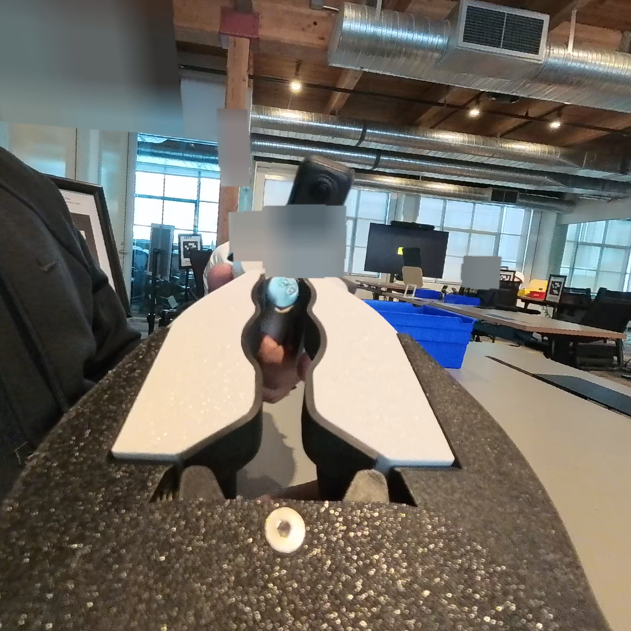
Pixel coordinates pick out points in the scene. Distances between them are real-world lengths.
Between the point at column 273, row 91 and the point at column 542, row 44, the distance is 336 cm.
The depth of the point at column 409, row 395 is 8 cm.
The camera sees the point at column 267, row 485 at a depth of 27 cm.
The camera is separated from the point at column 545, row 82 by 282 cm.
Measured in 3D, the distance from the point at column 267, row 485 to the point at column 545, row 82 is 377 cm.
